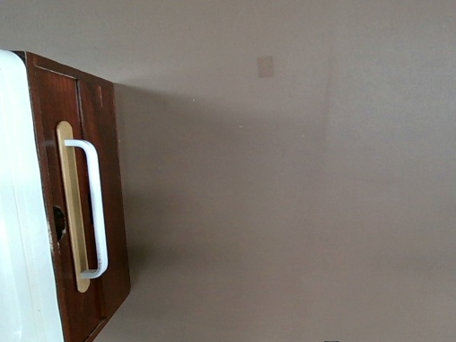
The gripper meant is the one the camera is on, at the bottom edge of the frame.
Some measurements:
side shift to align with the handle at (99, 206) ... Left 16.1cm.
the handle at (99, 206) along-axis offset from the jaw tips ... 26.3cm.
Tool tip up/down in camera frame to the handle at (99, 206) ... Up.
